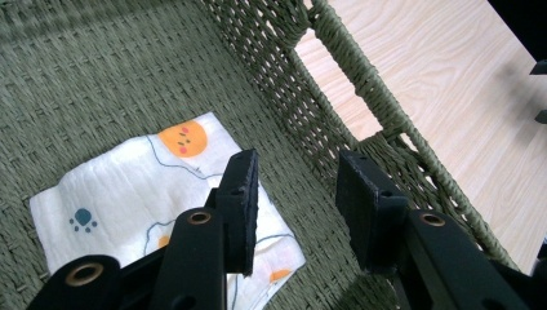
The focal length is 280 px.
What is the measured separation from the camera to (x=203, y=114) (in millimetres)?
229

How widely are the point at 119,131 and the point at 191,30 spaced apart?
0.374ft

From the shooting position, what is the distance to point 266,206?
21.9 centimetres

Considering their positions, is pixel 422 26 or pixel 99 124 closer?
pixel 99 124

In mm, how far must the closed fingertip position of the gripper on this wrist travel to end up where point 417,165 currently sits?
90

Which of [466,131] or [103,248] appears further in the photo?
[466,131]

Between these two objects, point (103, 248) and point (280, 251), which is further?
point (280, 251)

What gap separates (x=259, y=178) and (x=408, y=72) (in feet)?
0.825

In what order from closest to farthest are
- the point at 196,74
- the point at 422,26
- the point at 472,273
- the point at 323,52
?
the point at 472,273, the point at 196,74, the point at 323,52, the point at 422,26

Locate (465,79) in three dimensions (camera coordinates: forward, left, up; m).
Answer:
(0.396, -0.273, 0.108)

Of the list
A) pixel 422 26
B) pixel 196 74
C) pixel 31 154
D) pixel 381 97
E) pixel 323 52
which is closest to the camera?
pixel 381 97

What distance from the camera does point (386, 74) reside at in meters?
0.339

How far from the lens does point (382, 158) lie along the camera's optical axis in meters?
0.181

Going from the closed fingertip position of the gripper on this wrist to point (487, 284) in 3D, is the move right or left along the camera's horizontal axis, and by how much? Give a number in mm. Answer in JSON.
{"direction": "right", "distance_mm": 28}

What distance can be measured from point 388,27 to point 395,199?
367 mm

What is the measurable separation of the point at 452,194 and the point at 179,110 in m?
0.200

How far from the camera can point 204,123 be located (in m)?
0.220

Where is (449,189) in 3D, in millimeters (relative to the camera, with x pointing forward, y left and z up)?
(153, -97, -19)

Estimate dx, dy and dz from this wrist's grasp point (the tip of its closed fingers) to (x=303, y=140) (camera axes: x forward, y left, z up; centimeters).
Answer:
(13.0, -1.7, 2.1)

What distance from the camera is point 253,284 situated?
0.189 metres

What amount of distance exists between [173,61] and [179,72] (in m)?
0.012

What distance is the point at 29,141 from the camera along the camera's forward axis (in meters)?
0.188

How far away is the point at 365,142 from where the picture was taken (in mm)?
186

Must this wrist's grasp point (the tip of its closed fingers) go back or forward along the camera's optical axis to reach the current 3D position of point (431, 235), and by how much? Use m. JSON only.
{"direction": "back", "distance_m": 0.051}

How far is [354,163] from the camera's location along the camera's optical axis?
9.1 centimetres

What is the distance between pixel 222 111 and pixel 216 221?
0.183 metres

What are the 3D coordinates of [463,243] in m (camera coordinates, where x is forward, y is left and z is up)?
(0.060, -0.041, -0.019)
